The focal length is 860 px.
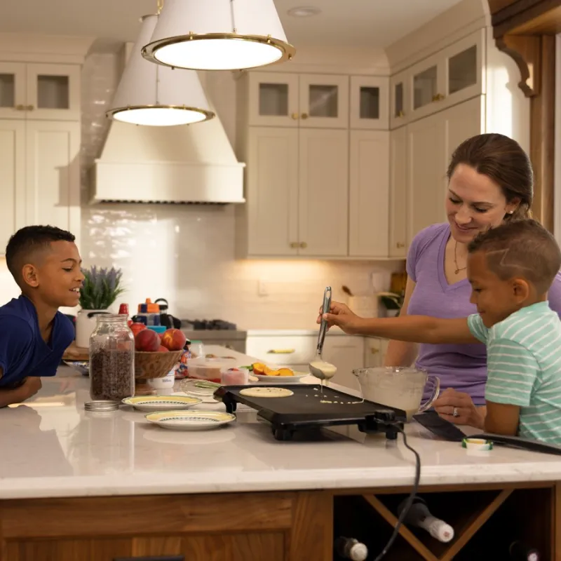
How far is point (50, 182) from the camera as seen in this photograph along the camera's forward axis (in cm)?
550

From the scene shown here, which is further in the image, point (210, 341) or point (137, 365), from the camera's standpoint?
point (210, 341)

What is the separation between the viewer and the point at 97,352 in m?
2.15

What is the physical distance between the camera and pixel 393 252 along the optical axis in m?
5.88

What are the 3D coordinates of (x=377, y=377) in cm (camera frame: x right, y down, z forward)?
(20, 20, 179)

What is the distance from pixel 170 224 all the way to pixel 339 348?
1475mm

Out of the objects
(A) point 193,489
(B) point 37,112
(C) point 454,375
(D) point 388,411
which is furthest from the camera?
(B) point 37,112

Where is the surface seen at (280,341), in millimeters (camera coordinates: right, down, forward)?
(2, 395, 5516)

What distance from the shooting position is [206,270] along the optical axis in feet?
19.9

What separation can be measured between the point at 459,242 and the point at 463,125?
9.20ft

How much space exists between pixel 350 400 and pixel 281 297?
170 inches

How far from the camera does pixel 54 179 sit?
217 inches

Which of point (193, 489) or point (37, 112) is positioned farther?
point (37, 112)

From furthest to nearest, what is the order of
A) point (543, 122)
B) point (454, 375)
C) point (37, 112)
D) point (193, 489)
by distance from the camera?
point (37, 112) → point (543, 122) → point (454, 375) → point (193, 489)

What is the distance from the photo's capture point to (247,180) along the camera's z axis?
574 cm

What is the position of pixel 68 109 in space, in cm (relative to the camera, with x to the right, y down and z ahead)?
(-136, -109, 548)

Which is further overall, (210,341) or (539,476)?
(210,341)

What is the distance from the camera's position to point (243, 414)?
1.98 m

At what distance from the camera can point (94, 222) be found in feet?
19.3

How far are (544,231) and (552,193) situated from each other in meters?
3.06

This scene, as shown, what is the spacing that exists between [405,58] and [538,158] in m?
1.39

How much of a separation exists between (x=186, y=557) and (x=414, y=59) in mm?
4587

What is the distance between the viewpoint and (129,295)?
594 centimetres
